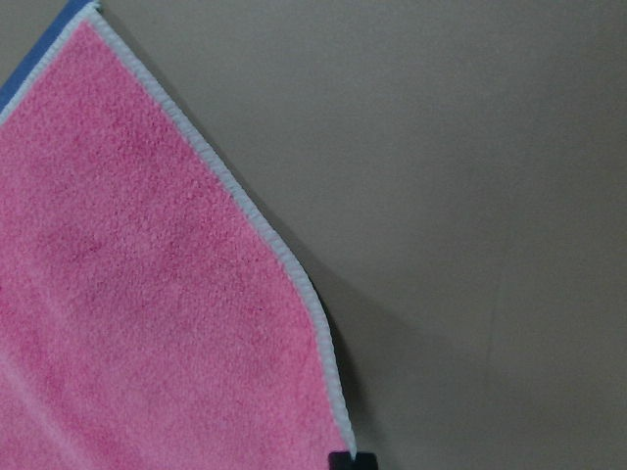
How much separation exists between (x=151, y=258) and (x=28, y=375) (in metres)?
0.102

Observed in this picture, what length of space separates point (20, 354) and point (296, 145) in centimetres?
18.6

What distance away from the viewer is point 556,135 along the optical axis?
0.165 meters

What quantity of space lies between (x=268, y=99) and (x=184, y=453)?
0.552 ft

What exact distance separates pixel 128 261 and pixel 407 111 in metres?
0.144

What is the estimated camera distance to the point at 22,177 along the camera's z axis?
23.2 centimetres

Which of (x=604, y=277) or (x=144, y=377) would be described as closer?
(x=604, y=277)

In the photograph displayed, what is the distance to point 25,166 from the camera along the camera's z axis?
0.231 metres

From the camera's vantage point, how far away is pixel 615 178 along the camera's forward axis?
161mm

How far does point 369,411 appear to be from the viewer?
0.193m

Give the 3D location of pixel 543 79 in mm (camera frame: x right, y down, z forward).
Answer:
(84, -56, 165)

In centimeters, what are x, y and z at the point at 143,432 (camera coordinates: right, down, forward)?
(-8.3, 9.7, 21.9)

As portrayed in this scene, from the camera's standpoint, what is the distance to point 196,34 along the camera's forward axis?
20.1 centimetres

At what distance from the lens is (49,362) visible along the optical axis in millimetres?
234

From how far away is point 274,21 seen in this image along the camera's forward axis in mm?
191

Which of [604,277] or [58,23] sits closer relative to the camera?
[604,277]

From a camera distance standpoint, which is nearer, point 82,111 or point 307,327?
point 307,327

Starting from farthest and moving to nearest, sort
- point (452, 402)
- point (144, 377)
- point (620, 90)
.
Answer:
1. point (144, 377)
2. point (452, 402)
3. point (620, 90)

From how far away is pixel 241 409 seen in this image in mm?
200

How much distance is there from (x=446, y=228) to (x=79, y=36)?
193 millimetres

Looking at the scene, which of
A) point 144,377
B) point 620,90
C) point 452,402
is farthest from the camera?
point 144,377

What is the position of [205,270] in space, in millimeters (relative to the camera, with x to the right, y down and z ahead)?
(-49, 17, 205)

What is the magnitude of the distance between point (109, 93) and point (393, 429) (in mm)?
200
